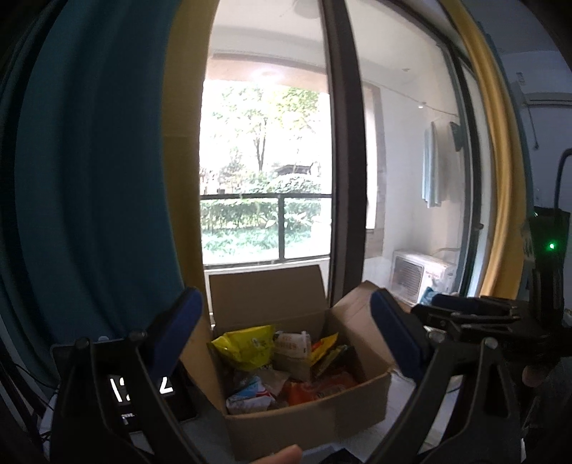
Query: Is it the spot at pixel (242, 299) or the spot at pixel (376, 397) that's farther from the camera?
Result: The spot at pixel (242, 299).
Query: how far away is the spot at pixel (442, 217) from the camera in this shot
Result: 55.4 in.
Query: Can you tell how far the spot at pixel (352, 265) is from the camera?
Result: 20.5 in.
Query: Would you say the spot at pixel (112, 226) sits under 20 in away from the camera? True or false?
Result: True.
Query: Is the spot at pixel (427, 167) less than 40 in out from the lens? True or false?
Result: False.
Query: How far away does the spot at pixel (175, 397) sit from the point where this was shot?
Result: 10.4 in.
